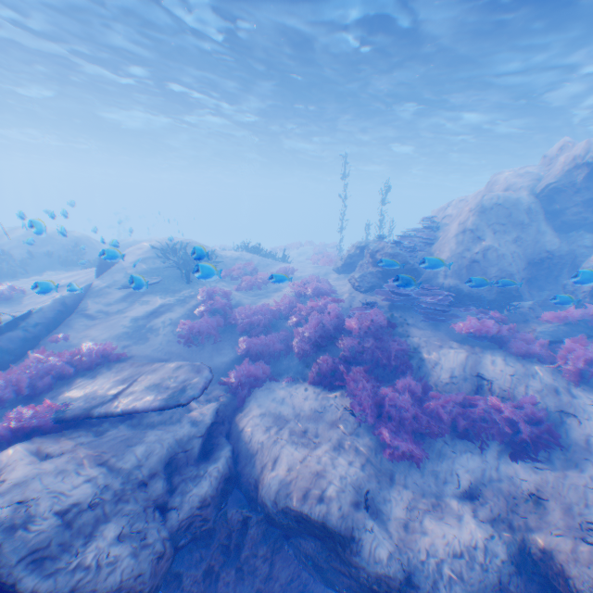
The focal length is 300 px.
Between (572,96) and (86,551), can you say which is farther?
(572,96)

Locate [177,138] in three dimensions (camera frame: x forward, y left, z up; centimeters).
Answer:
(3225, 1295, 1718)

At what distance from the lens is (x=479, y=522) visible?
225 inches

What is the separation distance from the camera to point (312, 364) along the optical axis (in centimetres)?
987

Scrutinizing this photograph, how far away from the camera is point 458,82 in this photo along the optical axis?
16.5 metres

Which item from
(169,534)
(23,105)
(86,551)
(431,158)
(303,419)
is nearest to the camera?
(86,551)

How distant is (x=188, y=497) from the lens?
230 inches

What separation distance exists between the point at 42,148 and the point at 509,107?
5672 centimetres

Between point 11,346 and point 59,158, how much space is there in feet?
193

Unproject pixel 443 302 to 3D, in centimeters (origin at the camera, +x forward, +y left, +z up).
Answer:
(1016, -503, -21)

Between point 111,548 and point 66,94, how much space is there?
29.3 m

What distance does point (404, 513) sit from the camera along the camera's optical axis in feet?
20.0

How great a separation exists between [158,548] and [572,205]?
1739 cm

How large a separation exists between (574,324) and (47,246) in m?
25.6

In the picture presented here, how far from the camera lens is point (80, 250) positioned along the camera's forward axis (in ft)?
61.2

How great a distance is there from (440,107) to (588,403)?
65.7 feet

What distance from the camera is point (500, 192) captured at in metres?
14.0

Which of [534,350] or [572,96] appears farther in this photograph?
[572,96]

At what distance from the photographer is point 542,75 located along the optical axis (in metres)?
15.2

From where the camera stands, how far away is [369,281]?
40.9ft

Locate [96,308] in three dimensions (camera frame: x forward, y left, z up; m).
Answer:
(11.17, 7.52, -0.44)

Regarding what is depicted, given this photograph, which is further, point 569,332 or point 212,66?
point 212,66

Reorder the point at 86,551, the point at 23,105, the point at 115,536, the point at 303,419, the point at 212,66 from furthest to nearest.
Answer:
the point at 23,105
the point at 212,66
the point at 303,419
the point at 115,536
the point at 86,551
